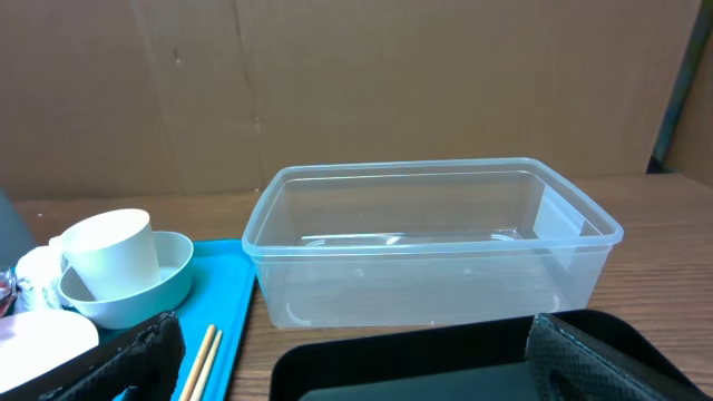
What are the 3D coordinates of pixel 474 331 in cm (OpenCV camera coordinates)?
(9.1, 10.0, 27.3)

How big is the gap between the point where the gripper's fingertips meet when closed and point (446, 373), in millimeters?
228

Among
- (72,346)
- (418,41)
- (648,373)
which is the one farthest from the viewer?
(418,41)

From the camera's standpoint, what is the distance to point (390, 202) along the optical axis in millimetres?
464

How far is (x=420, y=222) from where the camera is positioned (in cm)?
47.5

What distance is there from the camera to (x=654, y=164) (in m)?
0.625

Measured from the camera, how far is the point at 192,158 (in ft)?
2.032

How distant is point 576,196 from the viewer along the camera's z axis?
0.346 m

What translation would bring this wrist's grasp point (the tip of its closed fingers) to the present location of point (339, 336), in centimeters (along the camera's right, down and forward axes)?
(-1.3, 9.2, 23.8)

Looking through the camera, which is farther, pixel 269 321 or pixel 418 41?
pixel 418 41

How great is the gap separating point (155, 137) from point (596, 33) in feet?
2.331

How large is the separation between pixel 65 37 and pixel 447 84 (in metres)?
0.578

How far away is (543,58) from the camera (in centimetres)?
54.6

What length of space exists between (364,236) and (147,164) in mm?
414

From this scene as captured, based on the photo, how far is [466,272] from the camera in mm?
304

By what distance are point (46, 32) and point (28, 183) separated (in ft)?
0.928

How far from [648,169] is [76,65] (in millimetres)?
960

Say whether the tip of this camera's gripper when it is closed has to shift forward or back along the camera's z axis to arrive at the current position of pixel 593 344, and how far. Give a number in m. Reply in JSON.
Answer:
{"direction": "back", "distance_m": 0.021}

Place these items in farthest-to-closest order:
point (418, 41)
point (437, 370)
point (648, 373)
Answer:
point (418, 41), point (437, 370), point (648, 373)

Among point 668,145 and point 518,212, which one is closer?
point 518,212

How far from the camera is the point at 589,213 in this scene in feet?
1.058

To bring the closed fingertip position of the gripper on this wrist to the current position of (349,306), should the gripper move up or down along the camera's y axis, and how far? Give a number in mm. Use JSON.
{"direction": "down", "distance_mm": 63}

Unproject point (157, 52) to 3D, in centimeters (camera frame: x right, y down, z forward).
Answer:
(-29.4, -22.0, 54.0)

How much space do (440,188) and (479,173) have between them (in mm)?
50

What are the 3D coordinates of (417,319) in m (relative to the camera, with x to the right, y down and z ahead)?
(0.059, 0.112, 0.335)

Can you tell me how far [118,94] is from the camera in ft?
1.867

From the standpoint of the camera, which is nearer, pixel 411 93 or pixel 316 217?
pixel 316 217
